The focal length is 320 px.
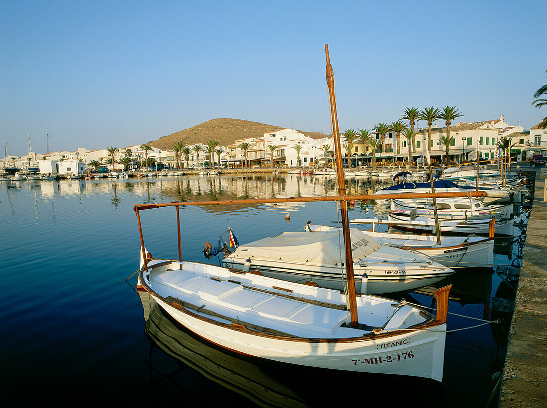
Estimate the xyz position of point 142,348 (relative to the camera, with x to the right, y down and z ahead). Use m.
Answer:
(-4.24, 4.67, 10.43)

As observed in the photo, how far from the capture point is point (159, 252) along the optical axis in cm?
2166

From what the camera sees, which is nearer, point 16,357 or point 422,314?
point 422,314

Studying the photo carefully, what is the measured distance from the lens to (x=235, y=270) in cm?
1262

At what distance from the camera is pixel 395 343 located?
7.05 m

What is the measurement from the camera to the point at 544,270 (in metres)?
11.3

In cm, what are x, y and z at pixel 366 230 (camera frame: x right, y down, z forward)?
(601, 174, 2089)

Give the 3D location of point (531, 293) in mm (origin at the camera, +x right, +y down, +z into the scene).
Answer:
(7615, 2639, 9500)

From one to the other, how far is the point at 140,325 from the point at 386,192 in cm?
2647

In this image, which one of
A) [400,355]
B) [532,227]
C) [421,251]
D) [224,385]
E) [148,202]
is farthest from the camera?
[148,202]

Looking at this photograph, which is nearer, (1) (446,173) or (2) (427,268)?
(2) (427,268)

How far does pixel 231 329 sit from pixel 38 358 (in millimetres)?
6428

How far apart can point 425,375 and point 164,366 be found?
709 cm

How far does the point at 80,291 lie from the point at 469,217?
24735mm

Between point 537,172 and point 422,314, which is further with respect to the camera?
point 537,172

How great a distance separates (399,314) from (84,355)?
9.38 meters

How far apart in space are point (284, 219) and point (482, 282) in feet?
64.8

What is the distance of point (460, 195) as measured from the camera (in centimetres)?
736

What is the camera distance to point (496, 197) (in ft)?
106

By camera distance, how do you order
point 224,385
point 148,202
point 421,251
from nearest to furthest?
point 224,385 < point 421,251 < point 148,202

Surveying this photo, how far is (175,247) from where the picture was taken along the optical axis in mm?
22688

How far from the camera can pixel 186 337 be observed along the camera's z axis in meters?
11.0

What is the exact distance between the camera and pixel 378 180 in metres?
70.6
